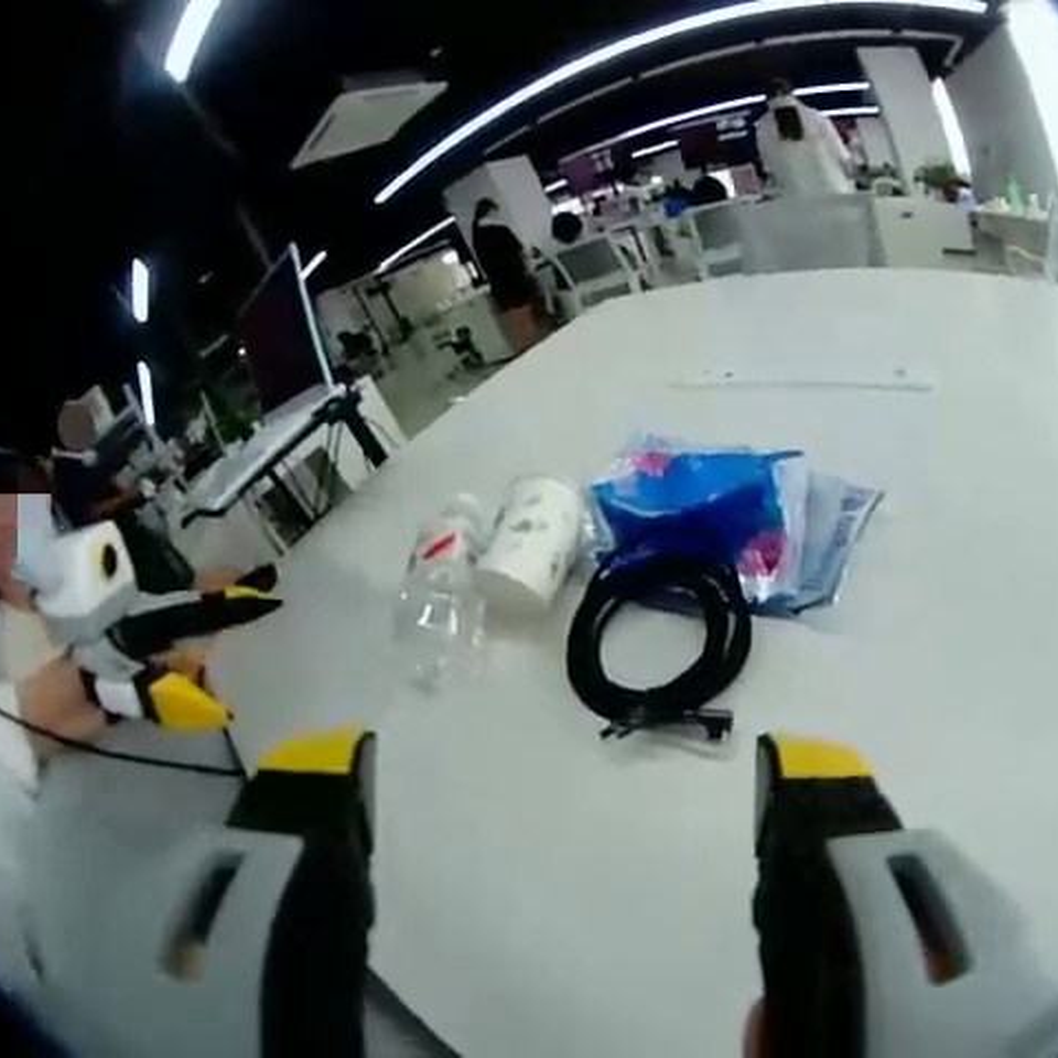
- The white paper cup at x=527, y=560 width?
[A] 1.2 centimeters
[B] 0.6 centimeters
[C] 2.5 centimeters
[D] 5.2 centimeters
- D
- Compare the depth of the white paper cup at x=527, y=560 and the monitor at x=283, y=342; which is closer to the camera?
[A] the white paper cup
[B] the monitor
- A
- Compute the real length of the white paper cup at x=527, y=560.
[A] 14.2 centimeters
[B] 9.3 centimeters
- B
